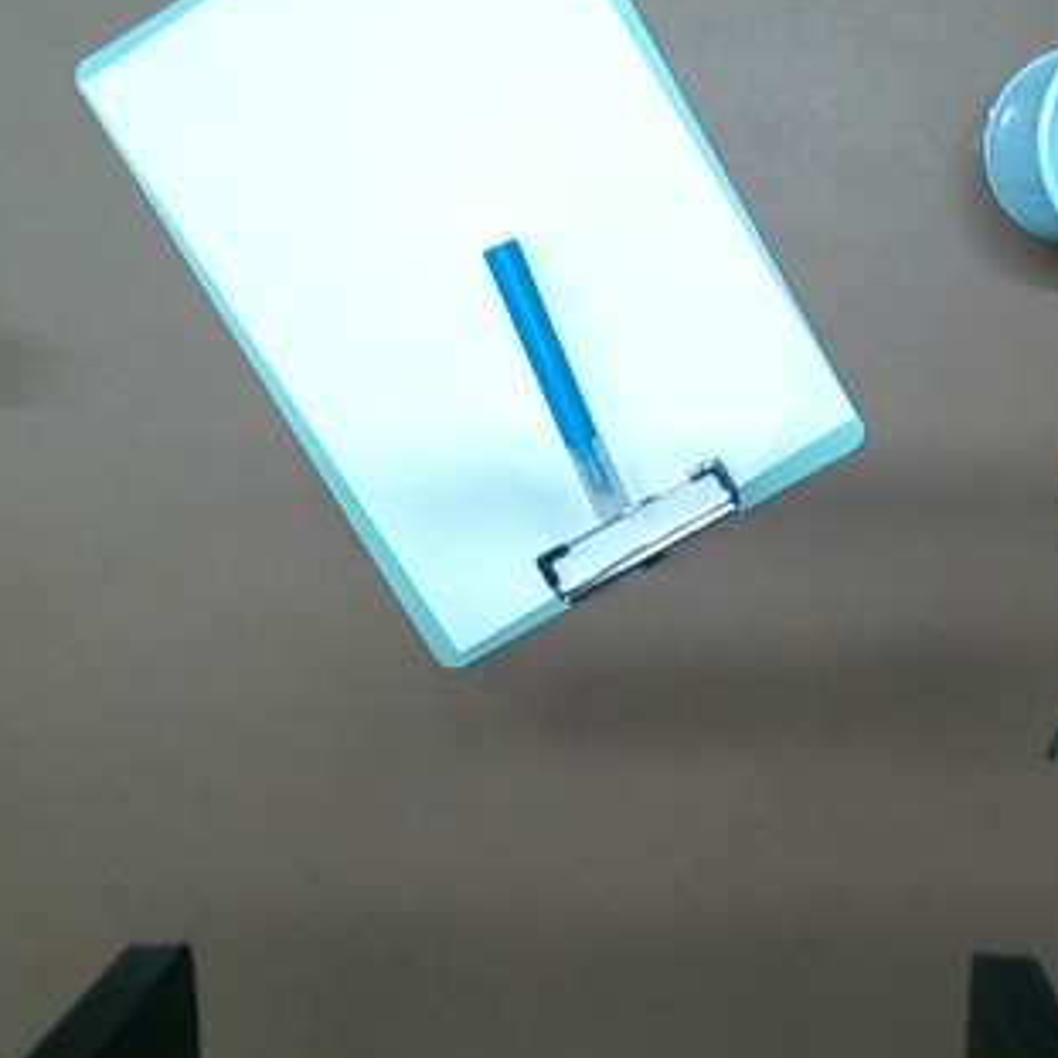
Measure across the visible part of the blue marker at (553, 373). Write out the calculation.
Actual size ≈ 12.9 cm
Edge pixels: (498, 245), (616, 516)
Size in pixels = √((616 - 498)² + (516 - 245)²) = 296 px
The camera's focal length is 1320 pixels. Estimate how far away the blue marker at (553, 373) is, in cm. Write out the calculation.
Depth = focal length × actual size / size in pixels = 1320 × 12.9 / 296 = 57.5 cm
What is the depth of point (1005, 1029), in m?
0.131
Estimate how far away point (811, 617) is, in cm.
60.4
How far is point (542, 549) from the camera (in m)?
0.597
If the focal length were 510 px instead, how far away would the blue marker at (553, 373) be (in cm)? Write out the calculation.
Depth = focal length × actual size / size in pixels = 510 × 12.9 / 296 = 22.2 cm
